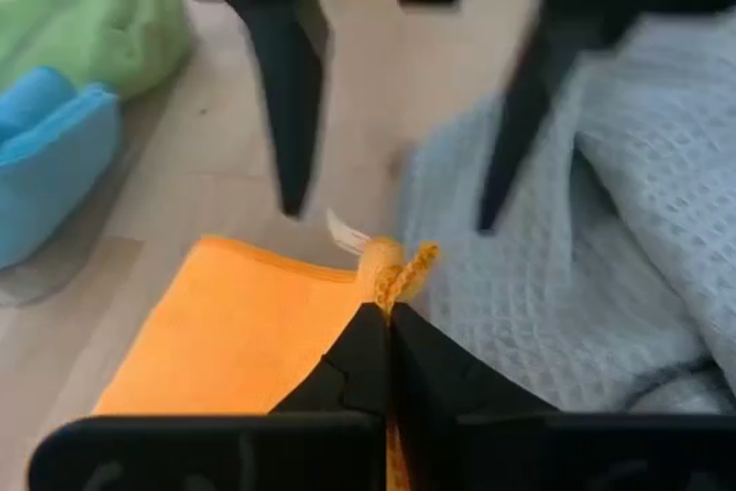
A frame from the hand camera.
Under 25 inches from my fingertips to the bright green towel at (113,41)? Write 1 for yes and 0 for no.
1
Under 5 inches from my fingertips to the blue towel at (7,162)? Write 1 for yes and 0 for no.
0
Under 8.6 inches from my fingertips to the white tag? Write 1 for yes and 0 for no.
1
